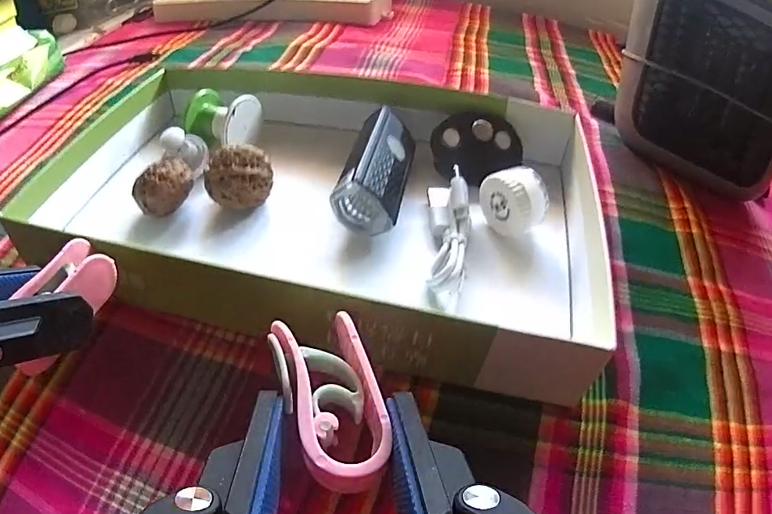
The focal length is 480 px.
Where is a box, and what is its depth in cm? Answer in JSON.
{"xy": [527, 299], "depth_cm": 17.7}
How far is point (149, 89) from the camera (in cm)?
25.3
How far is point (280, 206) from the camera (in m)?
0.22
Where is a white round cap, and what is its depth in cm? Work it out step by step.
Pixel: (514, 196)
Edges: (504, 170), (525, 233)
Apparent size = sqrt((525 - 504)**2 + (233 - 170)**2) = 66 px
True size ~ 2.7 cm
Distance from the camera = focal length * true size / apparent size = 480 * 2.7 / 66 = 19.6 cm
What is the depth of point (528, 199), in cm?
18.2
